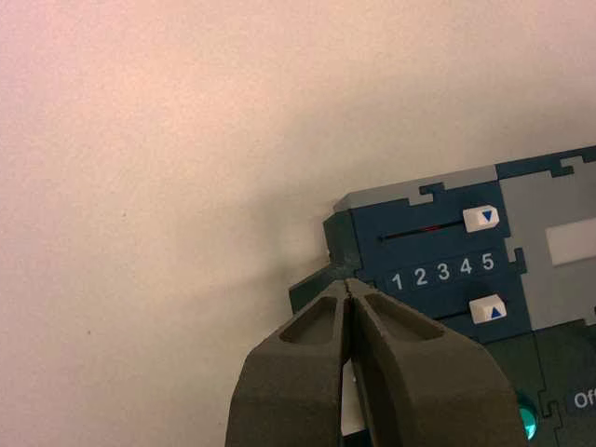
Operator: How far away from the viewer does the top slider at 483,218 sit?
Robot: 23.7 cm
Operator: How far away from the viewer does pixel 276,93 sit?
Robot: 34.2 cm
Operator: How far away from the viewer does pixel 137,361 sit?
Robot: 32.1 cm
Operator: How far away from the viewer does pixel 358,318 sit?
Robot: 11.3 cm
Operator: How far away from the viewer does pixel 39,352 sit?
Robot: 31.9 cm
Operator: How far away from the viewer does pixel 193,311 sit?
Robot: 32.5 cm
